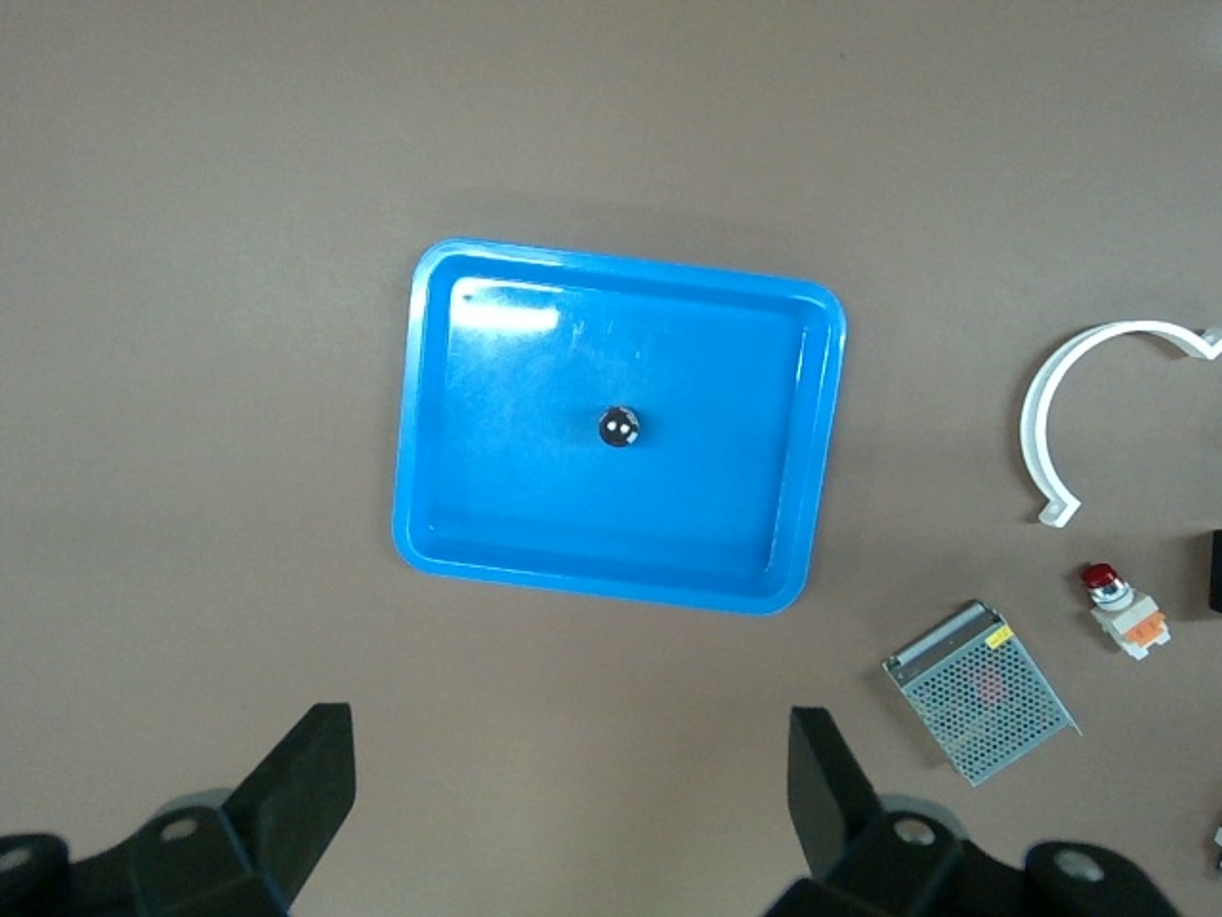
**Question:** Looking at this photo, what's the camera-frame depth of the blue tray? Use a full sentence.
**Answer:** From the viewpoint of this photo, the blue tray is 59.3 cm away.

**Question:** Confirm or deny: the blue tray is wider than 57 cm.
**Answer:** Nope.

